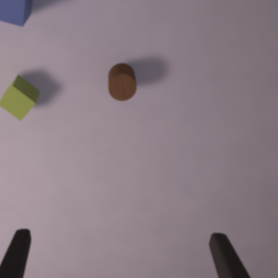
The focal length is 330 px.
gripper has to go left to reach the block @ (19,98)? yes
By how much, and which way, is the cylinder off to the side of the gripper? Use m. 0.009 m to the right
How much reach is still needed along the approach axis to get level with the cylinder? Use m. 0.212 m
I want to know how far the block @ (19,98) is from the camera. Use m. 0.349 m
